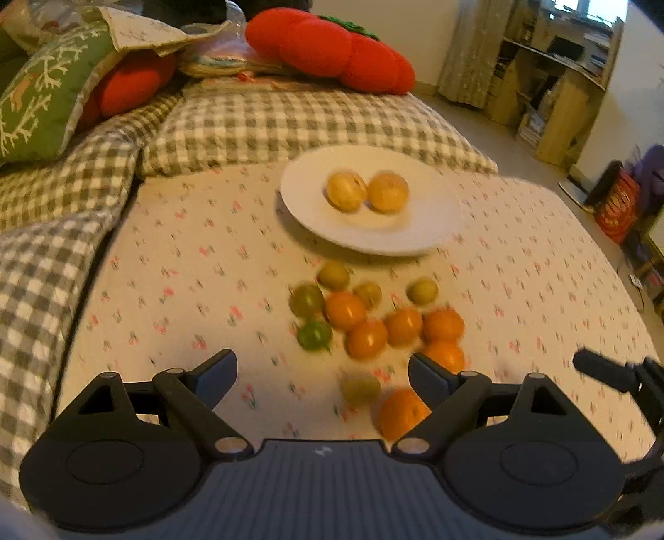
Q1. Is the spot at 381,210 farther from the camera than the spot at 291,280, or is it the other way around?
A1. the spot at 381,210

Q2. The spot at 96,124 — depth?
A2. around 39.3 cm

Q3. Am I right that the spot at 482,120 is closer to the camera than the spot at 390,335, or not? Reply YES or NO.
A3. NO

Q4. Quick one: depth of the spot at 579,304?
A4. around 31.5 cm

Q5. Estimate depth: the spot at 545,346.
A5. around 27.3 cm

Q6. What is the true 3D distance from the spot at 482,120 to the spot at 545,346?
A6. around 219.7 cm

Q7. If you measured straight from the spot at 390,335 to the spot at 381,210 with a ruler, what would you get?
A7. around 17.6 cm

